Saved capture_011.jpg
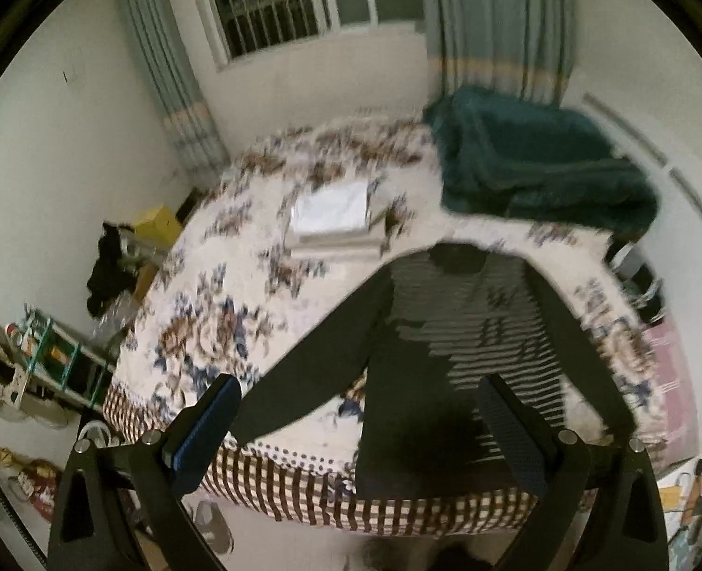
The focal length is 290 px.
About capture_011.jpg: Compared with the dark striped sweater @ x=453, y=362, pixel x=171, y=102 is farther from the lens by 0.863 meters.
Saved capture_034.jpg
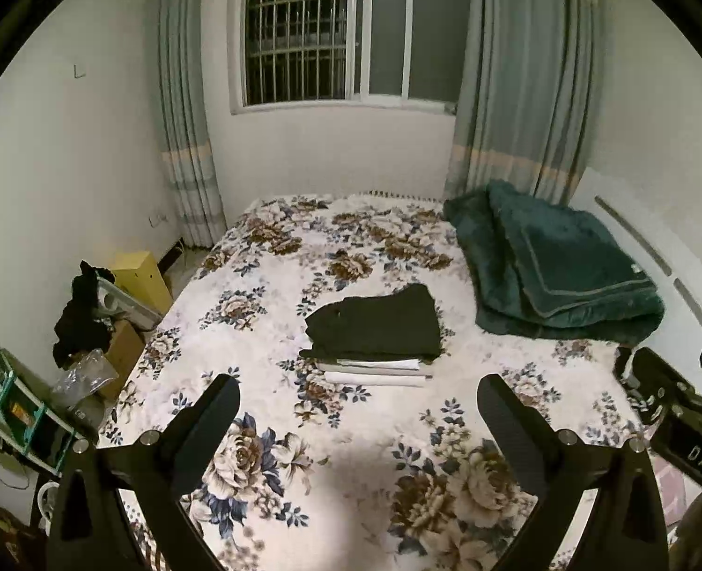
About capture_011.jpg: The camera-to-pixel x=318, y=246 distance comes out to 0.868 meters.
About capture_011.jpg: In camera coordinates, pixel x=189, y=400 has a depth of 0.630 meters.
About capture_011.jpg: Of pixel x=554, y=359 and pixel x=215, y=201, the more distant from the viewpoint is pixel x=215, y=201.
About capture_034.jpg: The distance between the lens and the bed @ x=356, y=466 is 0.533 meters.
